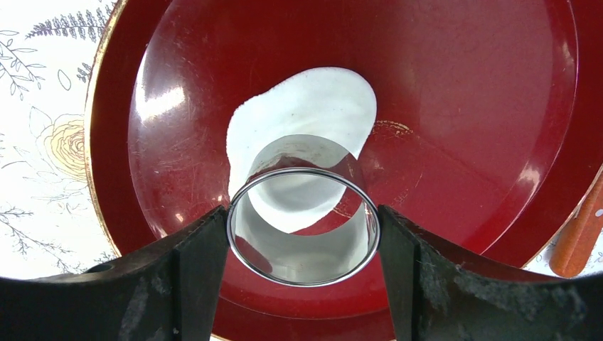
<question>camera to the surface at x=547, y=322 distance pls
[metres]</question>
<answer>0.048 m</answer>
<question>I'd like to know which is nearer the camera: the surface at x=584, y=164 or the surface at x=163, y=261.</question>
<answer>The surface at x=163, y=261</answer>
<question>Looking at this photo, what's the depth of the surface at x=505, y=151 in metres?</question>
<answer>0.208 m</answer>
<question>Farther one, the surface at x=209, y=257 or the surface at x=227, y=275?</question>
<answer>The surface at x=227, y=275</answer>
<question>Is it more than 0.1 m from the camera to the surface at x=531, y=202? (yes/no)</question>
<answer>Yes</answer>
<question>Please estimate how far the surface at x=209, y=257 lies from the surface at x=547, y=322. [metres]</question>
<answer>0.101 m</answer>
